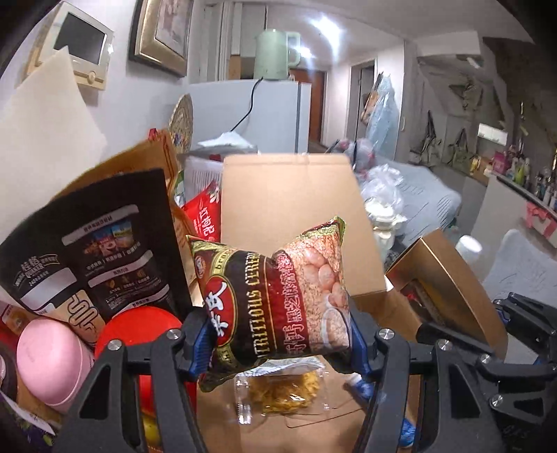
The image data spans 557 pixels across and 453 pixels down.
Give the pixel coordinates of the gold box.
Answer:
[449,278]

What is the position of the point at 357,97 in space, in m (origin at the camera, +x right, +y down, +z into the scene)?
(1.126, -1.941, 2.387)

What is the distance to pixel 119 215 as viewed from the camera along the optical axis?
14.9 cm

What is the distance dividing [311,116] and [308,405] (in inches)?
154.26

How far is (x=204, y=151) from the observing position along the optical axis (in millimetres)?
396

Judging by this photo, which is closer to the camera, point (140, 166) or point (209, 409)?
point (140, 166)

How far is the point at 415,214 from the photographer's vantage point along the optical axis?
57.8 centimetres

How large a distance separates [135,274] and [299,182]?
0.865 feet

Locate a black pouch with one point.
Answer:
[91, 251]

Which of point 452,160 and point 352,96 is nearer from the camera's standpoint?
point 452,160

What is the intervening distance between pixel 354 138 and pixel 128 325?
321.7 cm

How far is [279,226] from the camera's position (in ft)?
0.960

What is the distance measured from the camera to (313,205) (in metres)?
0.313

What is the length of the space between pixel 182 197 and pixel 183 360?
424 mm

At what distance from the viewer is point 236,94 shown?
68.3 cm

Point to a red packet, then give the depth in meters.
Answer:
(205, 216), 0.377 meters

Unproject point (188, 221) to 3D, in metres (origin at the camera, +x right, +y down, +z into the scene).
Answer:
(-0.110, -0.017, 0.247)

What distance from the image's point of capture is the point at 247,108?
72.0 cm

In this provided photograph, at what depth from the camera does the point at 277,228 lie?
290 mm

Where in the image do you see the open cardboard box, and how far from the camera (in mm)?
(291, 216), 301 mm

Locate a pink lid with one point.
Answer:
[52,359]

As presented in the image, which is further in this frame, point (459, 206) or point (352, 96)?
point (352, 96)

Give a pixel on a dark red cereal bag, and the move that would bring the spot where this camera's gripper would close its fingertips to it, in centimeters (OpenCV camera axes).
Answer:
[278,299], offset (0.1, -1.3, -6.0)
